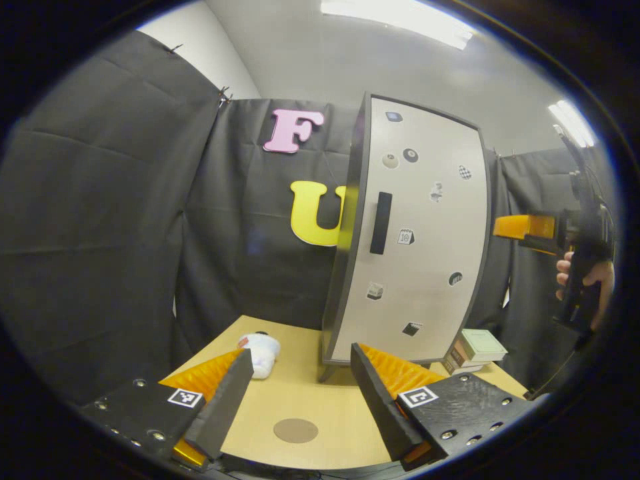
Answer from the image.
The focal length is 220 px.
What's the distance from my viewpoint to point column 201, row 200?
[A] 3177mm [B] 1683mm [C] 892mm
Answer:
C
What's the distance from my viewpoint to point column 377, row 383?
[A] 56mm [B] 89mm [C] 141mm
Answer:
B
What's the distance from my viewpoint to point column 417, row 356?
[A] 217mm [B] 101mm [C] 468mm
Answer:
C
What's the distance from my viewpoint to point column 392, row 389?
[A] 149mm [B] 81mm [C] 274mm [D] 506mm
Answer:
B
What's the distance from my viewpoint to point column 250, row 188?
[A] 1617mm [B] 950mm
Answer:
B
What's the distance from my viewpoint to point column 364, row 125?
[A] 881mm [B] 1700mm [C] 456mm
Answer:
C
